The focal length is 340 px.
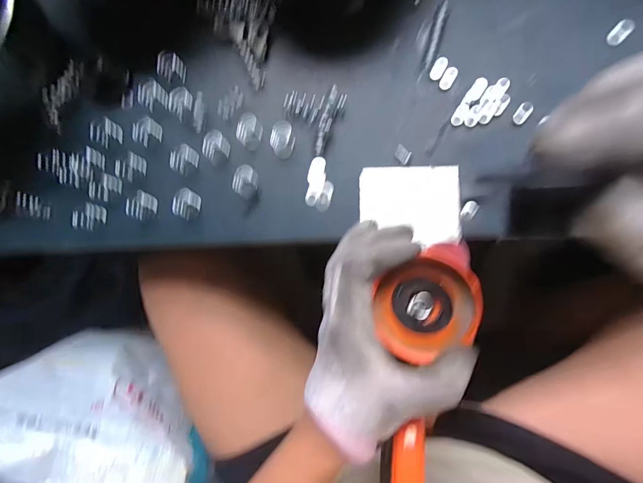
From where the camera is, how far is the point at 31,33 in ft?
0.927

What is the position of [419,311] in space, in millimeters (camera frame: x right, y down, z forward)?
(61, 43, 214)

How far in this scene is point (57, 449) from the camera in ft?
0.956

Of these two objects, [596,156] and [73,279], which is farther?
[73,279]

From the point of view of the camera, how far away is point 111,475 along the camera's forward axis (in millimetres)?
296

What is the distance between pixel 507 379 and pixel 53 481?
0.469 meters

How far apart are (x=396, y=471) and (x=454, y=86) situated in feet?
0.928

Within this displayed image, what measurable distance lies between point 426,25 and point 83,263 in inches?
30.34

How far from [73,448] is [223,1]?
41.1cm

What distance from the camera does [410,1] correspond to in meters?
0.296

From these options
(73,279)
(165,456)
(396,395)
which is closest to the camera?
(396,395)

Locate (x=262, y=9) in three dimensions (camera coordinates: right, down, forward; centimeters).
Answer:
(-5.1, -20.1, 29.7)

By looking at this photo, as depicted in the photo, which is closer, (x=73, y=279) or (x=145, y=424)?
(x=145, y=424)

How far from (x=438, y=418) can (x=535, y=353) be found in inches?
5.74

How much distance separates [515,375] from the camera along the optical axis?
0.416 m

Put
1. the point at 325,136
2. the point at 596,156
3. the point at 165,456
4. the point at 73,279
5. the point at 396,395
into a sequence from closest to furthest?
the point at 596,156
the point at 396,395
the point at 325,136
the point at 165,456
the point at 73,279

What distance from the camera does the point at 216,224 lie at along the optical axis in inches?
11.41

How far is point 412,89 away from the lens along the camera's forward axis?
28.6 centimetres

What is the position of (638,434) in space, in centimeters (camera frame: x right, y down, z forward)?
(28.8, 17.6, 31.2)

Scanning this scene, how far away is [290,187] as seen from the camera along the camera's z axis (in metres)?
0.288

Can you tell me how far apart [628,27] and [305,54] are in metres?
0.258

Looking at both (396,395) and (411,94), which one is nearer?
(396,395)

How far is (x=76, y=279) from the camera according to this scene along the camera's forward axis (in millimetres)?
726
